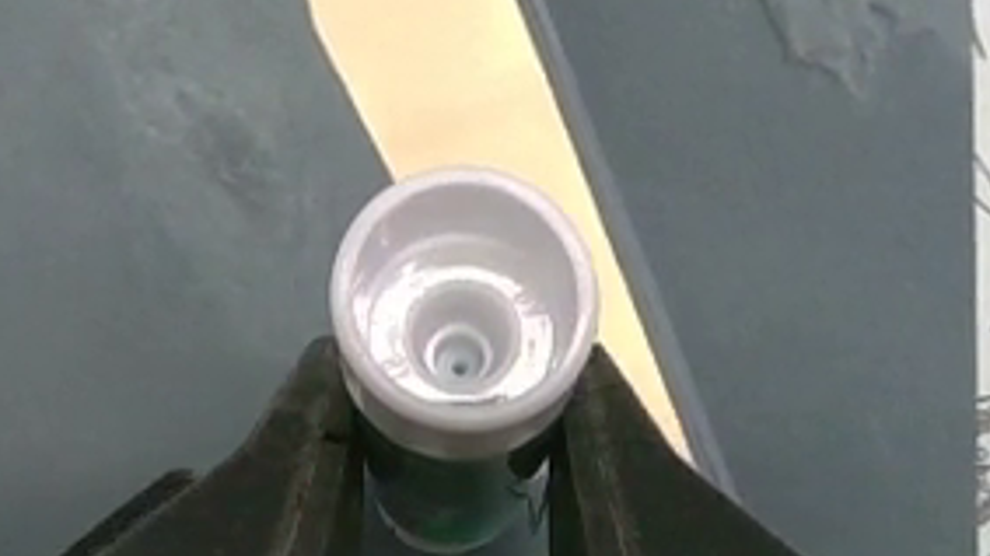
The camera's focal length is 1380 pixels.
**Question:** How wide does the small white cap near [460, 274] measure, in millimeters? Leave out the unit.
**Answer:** 19

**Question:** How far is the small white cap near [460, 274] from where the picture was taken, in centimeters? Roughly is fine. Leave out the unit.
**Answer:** 10

